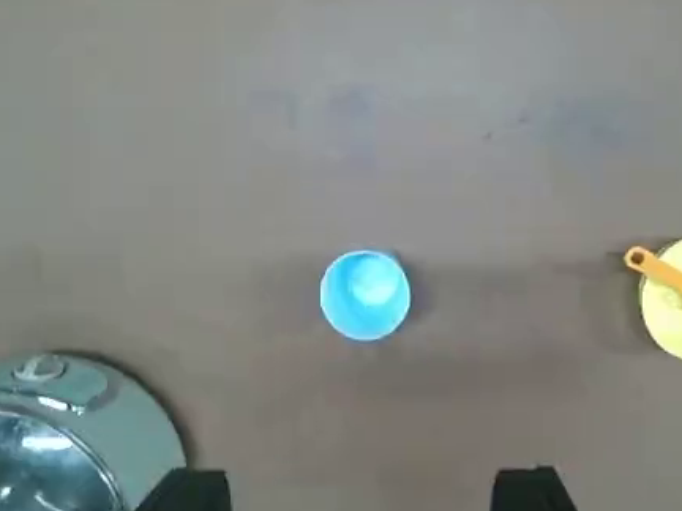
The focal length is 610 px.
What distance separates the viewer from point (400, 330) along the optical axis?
0.60 m

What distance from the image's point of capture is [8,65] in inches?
24.30

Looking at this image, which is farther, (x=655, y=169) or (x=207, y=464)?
(x=207, y=464)

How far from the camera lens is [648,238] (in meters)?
0.56

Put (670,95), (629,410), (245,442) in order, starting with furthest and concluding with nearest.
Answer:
(245,442)
(629,410)
(670,95)

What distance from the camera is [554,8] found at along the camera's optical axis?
0.54 metres

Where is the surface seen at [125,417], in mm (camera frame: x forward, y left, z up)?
(577, 198, -150)

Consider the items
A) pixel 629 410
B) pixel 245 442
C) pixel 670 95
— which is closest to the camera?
pixel 670 95

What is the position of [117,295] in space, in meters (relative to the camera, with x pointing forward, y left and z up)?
(0.638, 0.223, -0.041)

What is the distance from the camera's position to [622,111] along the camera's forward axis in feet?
1.78

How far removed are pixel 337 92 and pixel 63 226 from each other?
30.1 cm

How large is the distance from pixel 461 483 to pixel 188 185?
1.341 feet

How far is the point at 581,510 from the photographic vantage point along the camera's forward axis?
0.60 meters

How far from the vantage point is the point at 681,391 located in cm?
57.1

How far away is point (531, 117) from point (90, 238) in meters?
0.44

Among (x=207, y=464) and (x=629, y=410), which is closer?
(x=629, y=410)

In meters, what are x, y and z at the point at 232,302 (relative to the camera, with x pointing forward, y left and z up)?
(0.622, 0.106, -0.047)

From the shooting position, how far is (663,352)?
1.862ft

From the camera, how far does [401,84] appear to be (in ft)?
1.86

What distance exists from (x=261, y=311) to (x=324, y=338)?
0.07 m

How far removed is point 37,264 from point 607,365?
579 millimetres

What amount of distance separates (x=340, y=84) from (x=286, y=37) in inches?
2.53
